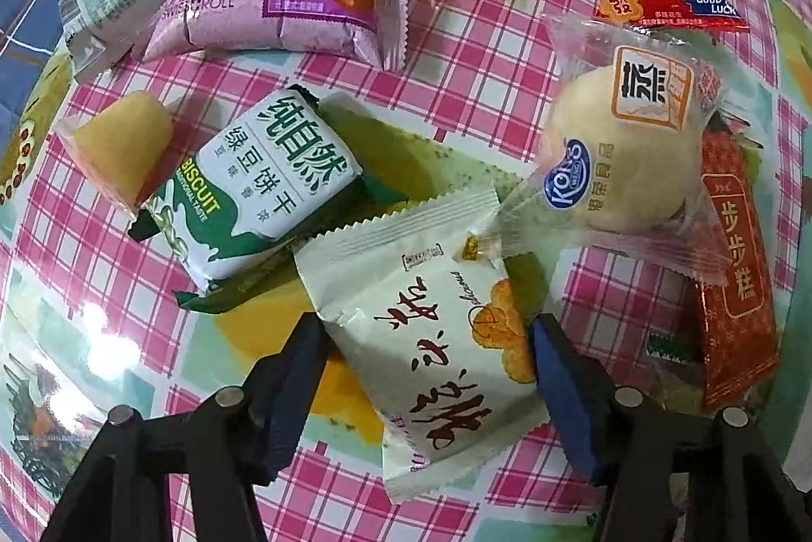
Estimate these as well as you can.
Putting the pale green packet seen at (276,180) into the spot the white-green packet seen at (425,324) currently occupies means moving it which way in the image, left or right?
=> right
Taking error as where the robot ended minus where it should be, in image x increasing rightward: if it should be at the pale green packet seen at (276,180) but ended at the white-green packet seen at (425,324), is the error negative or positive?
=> positive
